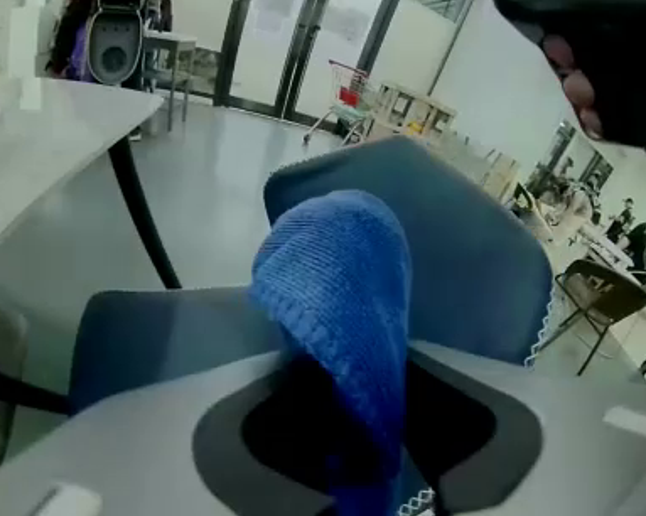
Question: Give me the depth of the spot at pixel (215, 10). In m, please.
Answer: 2.01 m.

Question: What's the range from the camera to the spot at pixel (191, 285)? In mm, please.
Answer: 1082 mm.

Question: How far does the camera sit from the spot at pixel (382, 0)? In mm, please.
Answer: 2010 mm.

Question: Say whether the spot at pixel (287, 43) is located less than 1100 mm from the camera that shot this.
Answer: No.

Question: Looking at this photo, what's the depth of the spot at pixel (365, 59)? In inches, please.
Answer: 99 in.

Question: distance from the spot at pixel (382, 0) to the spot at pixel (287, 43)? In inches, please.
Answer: 49 in.

